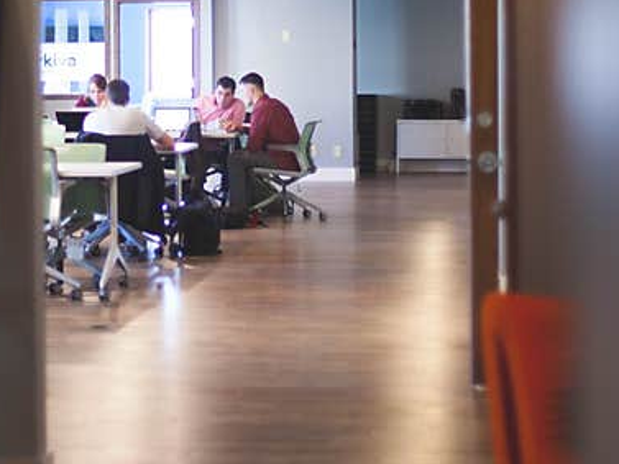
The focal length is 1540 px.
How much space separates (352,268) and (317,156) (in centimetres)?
1120

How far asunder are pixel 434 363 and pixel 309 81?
49.5 feet

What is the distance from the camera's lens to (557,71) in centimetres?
365

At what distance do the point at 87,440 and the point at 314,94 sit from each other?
16.8 meters

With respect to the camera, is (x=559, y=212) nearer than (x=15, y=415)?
Yes

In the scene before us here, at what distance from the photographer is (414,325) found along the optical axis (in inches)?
375

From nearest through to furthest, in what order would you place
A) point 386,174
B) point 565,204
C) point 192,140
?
point 565,204 → point 192,140 → point 386,174

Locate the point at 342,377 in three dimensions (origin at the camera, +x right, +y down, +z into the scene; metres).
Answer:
(0.16, 0.74, 7.84)

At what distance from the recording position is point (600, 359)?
7.31 feet

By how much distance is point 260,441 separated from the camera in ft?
21.3

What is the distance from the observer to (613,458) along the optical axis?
2043 millimetres

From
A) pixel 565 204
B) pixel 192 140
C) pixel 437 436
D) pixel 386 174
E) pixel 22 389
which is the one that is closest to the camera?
pixel 565 204

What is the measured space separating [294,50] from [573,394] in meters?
19.6

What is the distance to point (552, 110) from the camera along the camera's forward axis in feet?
13.4

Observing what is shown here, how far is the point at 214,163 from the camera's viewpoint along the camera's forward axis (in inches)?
639

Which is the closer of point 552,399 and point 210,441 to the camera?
point 552,399

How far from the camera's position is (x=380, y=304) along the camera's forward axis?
10.4 meters

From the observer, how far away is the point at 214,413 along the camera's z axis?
7.04 metres

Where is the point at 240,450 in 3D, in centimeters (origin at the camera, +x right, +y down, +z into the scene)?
(-28, 89, 635)

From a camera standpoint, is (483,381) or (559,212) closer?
(559,212)

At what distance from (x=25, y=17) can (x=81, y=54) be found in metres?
17.8

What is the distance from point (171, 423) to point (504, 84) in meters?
2.09

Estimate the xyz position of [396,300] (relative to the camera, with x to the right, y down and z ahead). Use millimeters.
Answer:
(589, 467, 10573)
